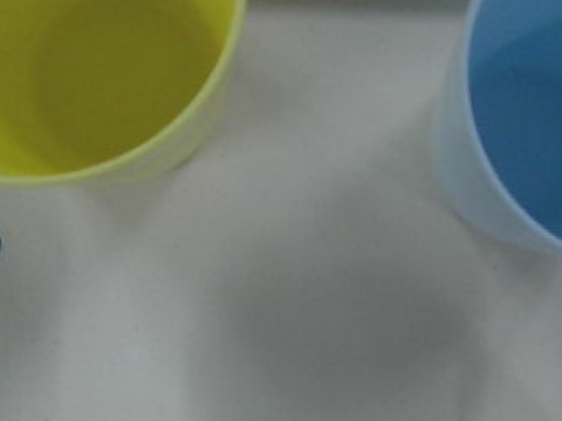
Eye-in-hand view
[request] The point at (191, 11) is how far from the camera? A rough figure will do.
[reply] About 0.22 metres
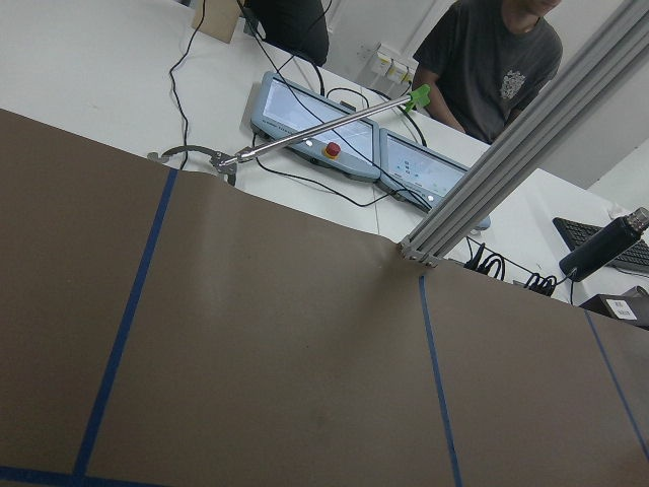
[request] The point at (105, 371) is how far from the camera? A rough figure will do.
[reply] About 0.44 metres
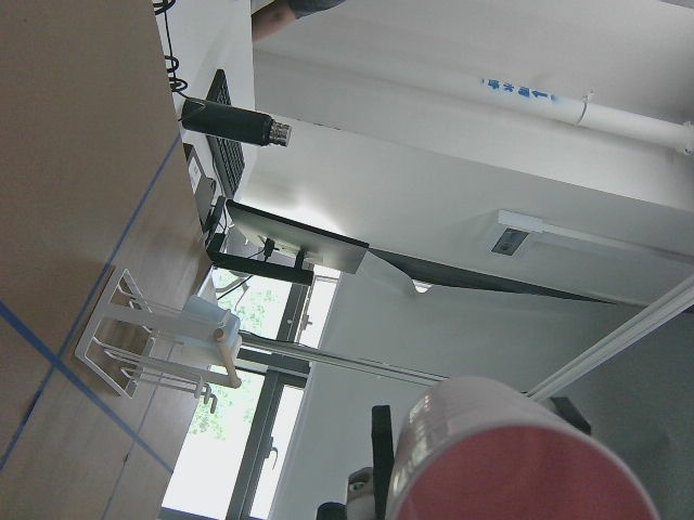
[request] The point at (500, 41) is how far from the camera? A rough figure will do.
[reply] About 2.62 metres
